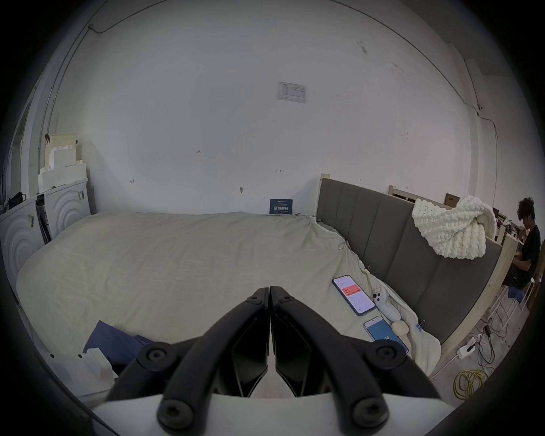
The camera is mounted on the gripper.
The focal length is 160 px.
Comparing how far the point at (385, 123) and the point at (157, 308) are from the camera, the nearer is the point at (157, 308).
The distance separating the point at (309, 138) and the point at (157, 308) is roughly 132.2 cm.
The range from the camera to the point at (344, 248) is 68.6 cm.
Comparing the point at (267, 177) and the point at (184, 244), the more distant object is the point at (267, 177).
